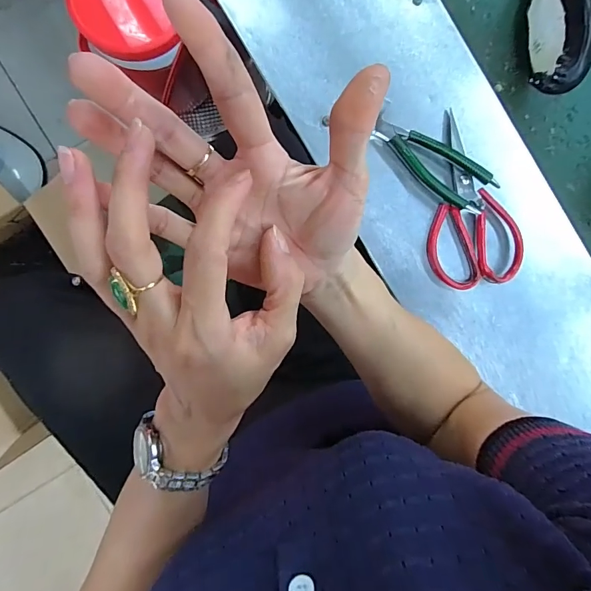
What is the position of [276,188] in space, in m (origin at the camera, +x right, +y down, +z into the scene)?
(-0.009, -0.056, 0.197)

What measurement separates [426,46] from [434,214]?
7.78 inches

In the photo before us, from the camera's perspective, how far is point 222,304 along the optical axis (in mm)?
177

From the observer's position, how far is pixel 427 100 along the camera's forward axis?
0.435 meters

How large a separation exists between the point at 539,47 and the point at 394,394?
43.9 centimetres

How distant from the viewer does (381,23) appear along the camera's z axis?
16.43 inches

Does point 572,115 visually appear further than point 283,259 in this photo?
Yes

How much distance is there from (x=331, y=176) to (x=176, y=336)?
0.106 m

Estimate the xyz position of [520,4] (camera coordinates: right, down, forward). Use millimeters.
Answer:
(286, -371, 450)

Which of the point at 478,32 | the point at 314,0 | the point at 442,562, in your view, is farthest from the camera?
the point at 478,32

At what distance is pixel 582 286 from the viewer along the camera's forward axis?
0.473 m

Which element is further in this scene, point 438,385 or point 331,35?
point 331,35

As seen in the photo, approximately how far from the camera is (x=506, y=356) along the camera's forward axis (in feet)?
1.595

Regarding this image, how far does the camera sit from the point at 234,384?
201mm

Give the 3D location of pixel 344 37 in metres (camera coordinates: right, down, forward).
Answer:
(0.057, -0.301, 0.420)

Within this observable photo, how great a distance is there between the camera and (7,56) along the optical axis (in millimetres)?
1126

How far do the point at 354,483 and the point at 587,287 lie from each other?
405 millimetres

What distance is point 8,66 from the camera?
3.715 ft

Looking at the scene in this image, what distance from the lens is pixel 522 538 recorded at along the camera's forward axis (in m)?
0.188

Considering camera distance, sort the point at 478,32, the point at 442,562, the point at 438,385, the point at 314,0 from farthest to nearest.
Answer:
1. the point at 478,32
2. the point at 314,0
3. the point at 438,385
4. the point at 442,562

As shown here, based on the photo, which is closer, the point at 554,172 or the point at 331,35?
the point at 331,35

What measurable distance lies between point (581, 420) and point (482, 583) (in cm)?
40.3

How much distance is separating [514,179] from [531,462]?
0.345 metres
